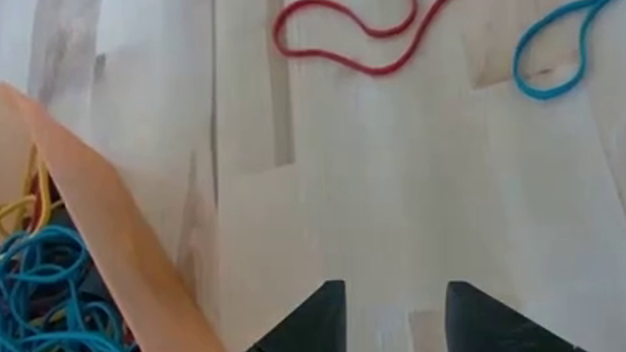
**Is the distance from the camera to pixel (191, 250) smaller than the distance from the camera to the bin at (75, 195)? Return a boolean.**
False

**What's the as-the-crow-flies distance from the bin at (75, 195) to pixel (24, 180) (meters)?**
Around 0.09 m.

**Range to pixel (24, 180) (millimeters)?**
It's 282 mm away.

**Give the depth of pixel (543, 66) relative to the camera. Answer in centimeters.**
I'd estimate 22 cm.

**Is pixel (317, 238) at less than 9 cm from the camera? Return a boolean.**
False

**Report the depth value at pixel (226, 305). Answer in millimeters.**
It's roughly 236 mm from the lens.

